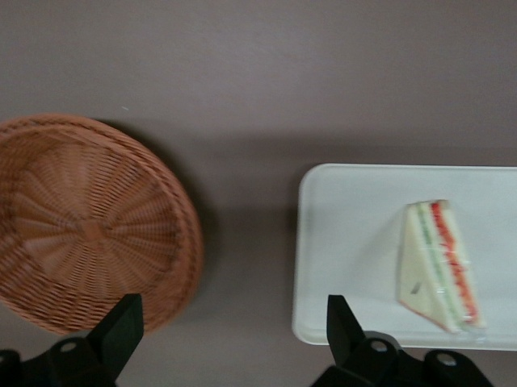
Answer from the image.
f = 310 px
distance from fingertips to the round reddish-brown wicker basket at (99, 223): 0.307 m.
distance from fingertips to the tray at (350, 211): 0.266 m.
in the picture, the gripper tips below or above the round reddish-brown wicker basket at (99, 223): Below.
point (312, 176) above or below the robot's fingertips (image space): Above.
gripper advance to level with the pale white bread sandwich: 0.165 m.
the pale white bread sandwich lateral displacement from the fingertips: Right: 0.206 m.
